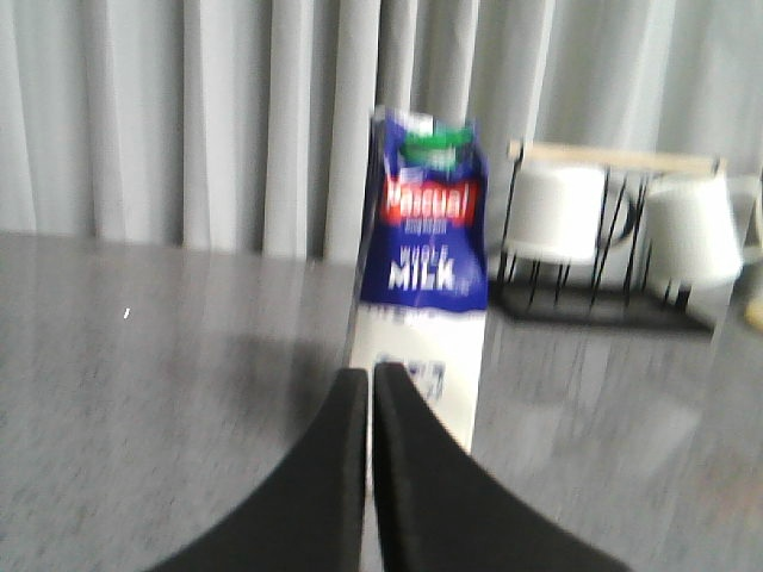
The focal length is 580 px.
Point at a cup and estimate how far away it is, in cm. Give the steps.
Position in the image: (554, 217)
Edge pixels: (553, 262), (570, 166)
Size in the image = sqrt((570 - 553)**2 + (262 - 166)**2) = 97 px
Actual size ~ 9.7 cm
Distance from the camera = focal length * actual size / size in the image = 580 * 9.7 / 97 = 58.0 cm
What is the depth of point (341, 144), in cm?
75.5
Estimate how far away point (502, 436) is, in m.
0.40
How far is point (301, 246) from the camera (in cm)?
78.3
